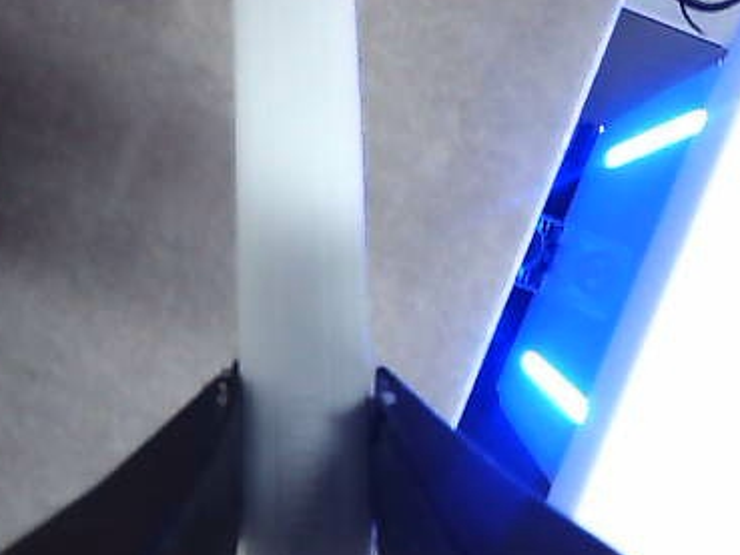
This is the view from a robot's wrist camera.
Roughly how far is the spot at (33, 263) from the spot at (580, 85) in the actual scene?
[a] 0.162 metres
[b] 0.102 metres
[a] 0.162 metres
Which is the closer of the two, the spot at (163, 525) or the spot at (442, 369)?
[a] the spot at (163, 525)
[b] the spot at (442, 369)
[a] the spot at (163, 525)
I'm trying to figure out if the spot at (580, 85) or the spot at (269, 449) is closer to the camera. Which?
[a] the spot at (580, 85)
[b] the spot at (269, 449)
[b] the spot at (269, 449)
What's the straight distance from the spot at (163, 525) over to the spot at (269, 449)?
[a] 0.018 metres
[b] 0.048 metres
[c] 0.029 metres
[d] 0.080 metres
[c] 0.029 metres
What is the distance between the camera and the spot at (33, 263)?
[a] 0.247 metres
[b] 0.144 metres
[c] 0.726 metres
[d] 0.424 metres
[a] 0.247 metres
